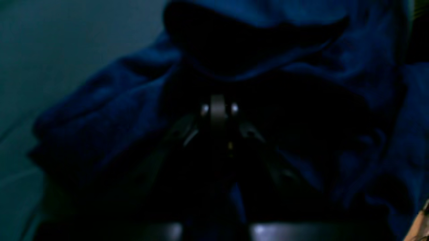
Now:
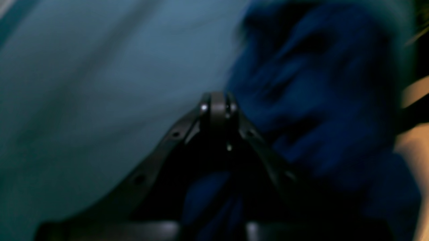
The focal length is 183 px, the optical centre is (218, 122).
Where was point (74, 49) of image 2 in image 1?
out of view
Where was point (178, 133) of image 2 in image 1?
on the gripper
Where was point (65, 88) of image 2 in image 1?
out of view
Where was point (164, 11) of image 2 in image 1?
out of view
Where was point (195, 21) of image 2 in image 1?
out of view
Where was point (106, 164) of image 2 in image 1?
[15, 17]
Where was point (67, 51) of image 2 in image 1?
out of view
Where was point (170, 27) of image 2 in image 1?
out of view
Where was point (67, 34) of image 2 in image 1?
out of view
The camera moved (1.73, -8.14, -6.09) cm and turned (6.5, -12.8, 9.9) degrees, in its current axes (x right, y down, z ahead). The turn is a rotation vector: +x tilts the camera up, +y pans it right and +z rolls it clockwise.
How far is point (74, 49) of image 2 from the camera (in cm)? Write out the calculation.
In image 1: out of view, so can't triangulate
Depth by eye ≈ 25.8 cm
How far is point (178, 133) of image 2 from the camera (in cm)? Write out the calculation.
In image 1: it moves with the camera, so can't triangulate
Depth by eye ≈ 8.6 cm
